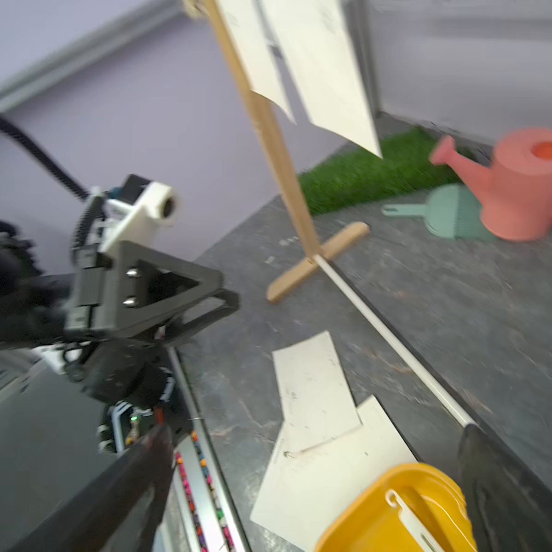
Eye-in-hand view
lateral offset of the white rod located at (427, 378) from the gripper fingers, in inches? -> From here, 5.5 inches to the right.
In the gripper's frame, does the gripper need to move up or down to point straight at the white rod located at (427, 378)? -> Move the gripper down.
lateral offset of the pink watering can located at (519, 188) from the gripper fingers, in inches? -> From here, 10.6 inches to the right.
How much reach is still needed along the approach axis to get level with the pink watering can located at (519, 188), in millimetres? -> Estimated 347 millimetres.
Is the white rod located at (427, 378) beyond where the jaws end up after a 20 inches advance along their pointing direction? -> No.
